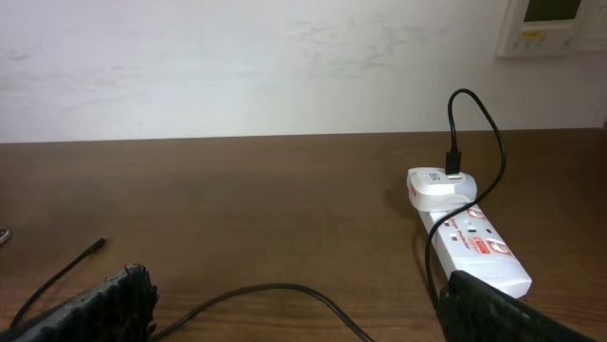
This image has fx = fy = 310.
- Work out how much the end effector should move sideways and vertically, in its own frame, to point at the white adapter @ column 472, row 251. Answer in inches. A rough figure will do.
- In gripper coordinates, pointing the fingers straight at the white adapter @ column 472, row 251 calls for a shift of 7 inches to the right and 5 inches down.
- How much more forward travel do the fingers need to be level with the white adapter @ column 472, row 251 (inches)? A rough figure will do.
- The fingertips would come level with the white adapter @ column 472, row 251 after a forward move of 7 inches.
